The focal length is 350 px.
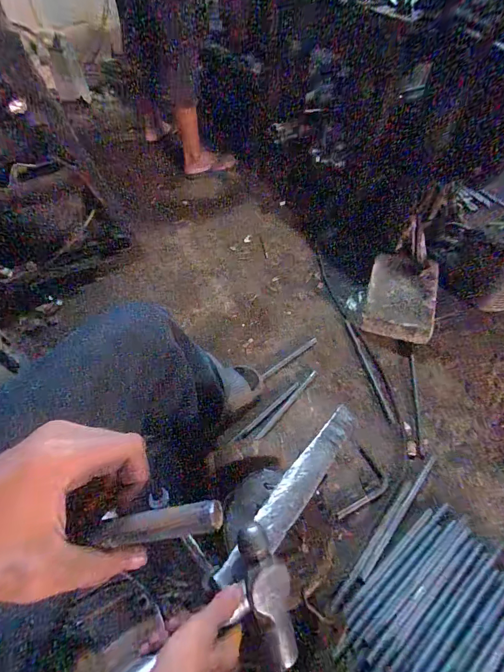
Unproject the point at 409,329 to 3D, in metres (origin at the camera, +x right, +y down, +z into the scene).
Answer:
(0.464, -0.019, 1.026)

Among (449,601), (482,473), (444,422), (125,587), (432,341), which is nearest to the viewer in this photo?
(125,587)

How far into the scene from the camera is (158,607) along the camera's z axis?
0.349 metres

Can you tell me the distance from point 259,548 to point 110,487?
0.251 meters

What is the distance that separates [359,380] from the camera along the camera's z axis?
1014 mm

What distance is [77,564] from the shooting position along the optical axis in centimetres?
19.2

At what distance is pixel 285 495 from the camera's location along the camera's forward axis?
0.472 meters

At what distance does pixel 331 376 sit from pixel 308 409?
0.428ft

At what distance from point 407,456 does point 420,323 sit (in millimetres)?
382

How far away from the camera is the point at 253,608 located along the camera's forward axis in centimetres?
36.8

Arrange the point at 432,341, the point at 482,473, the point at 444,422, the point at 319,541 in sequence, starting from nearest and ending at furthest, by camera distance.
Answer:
the point at 319,541, the point at 482,473, the point at 444,422, the point at 432,341

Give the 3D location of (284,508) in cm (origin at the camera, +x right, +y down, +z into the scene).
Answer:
(4.3, 22.8, 46.0)

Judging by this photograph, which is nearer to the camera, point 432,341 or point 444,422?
point 444,422

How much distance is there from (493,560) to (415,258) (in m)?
0.824

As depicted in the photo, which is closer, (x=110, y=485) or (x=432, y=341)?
(x=110, y=485)

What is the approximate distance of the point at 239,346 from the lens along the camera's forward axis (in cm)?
108.0

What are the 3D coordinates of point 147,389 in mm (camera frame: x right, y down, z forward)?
(-224, 114, 748)

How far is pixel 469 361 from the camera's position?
1.078 meters

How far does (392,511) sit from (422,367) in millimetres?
460

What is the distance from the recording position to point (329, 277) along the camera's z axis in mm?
1220

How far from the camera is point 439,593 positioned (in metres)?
0.689

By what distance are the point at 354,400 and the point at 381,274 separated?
45.0cm
